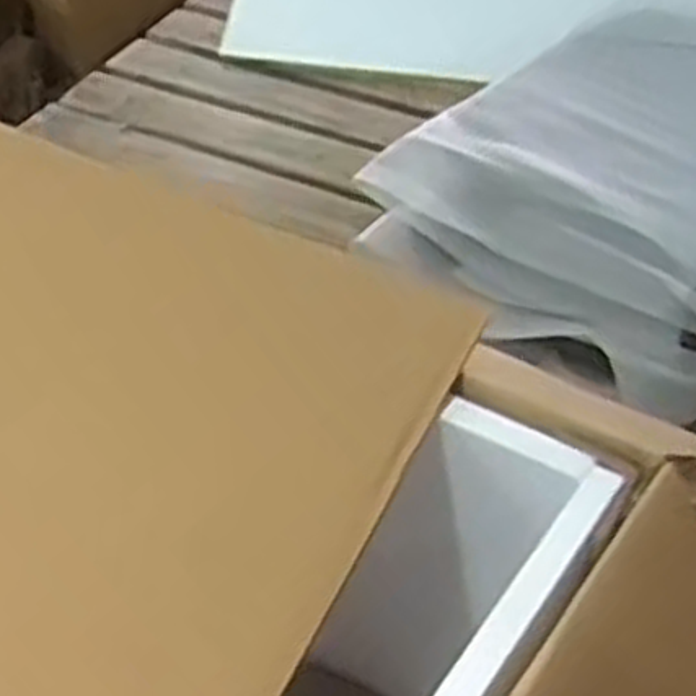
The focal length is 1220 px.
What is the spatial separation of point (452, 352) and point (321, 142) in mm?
1064

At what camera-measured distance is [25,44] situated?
2.803m

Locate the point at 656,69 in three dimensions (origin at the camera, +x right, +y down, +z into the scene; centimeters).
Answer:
(35.5, -31.9, 140.5)

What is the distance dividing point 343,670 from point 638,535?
1.258 ft

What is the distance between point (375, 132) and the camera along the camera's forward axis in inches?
65.56

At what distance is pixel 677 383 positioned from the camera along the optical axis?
48.26 inches

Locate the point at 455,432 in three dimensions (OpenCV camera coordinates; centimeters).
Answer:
(5.9, 4.7, 66.4)

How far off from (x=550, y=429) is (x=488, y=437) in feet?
0.110

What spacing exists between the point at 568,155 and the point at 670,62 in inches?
7.75

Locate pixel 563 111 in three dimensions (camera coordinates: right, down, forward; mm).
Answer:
(244, -265, 1383)

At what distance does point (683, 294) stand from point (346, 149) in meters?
0.628

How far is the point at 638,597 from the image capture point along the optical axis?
60.8cm

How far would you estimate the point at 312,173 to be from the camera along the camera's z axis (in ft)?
5.428

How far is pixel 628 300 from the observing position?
1.204 meters

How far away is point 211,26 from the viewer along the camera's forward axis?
2.011 meters

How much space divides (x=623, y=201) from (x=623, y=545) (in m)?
0.734

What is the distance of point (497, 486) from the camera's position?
676 millimetres

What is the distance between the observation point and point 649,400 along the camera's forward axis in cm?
125.5
